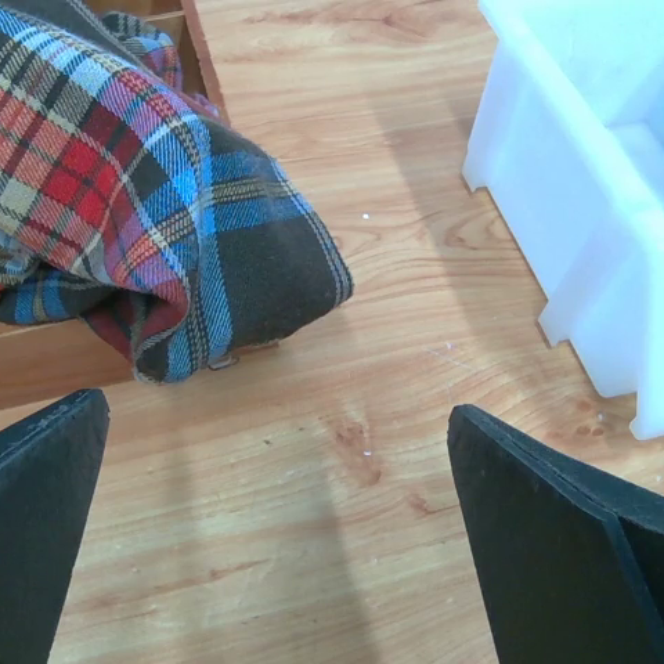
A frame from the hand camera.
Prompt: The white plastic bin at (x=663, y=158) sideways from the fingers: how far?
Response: right: 19.2 centimeters

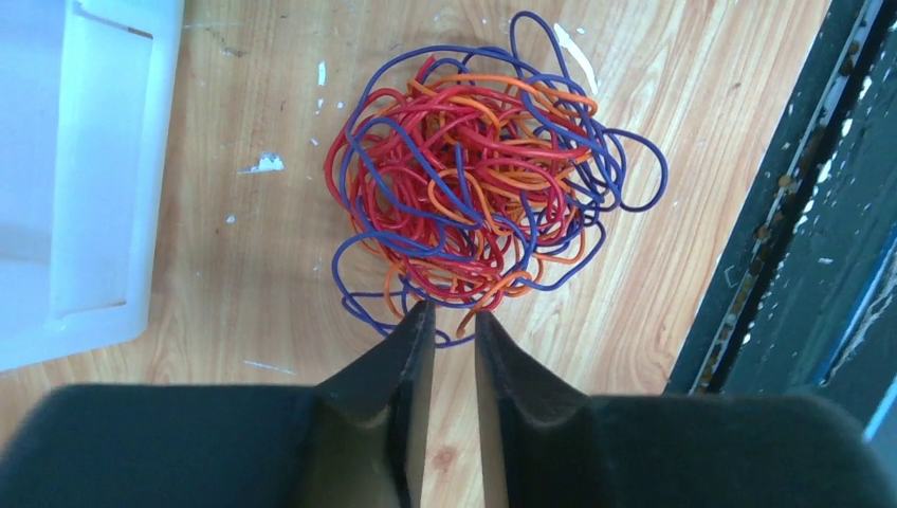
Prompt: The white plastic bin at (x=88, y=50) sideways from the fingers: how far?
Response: left: 10.4 centimeters

